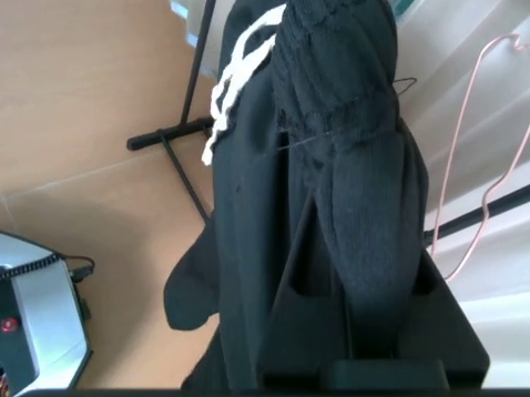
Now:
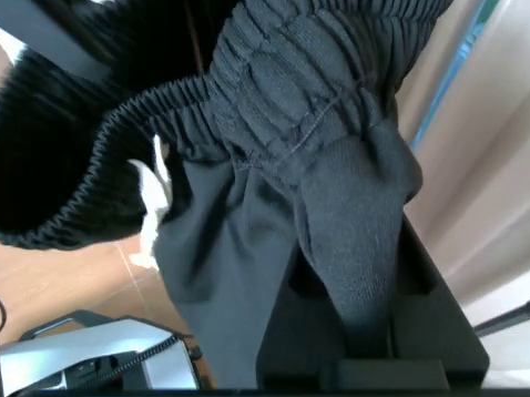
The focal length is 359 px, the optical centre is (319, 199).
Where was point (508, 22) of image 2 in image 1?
[421, 17]
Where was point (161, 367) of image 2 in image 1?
[34, 285]
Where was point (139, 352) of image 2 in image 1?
[9, 267]
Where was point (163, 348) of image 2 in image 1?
[40, 266]
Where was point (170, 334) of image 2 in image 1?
[50, 253]
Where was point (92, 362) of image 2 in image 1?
out of view
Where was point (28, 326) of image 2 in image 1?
out of view
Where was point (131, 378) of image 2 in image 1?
out of view
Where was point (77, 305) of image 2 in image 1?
out of view
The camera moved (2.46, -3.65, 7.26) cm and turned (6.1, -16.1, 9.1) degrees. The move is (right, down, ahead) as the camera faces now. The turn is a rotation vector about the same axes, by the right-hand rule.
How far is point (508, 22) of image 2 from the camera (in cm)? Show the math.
Same point in image 1: (421, 17)
Lens distortion: small
Corrected for the turn = (421, 17) rotated by (-6.1, 16.1, -9.1) degrees = (502, 22)
Parallax in x = 502 − 508 = -6 px, too small to triangulate
Depth ≈ 56.5 cm
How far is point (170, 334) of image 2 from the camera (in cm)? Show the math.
Same point in image 1: (50, 253)
Lens distortion: small
Corrected for the turn = (50, 253) rotated by (-6.1, 16.1, -9.1) degrees = (191, 312)
Parallax in y = 312 − 334 = -22 px
Pixels from centre = 312 − 199 = 113 px
Depth = (focal length × move down − pixels from centre × move ahead) / parallax = (359 × (-3.65) − 113 × 7.26) / (-22) = (-1310.35 − 820.38) / (-22) = -2130.73 / (-22) = 96.9 cm
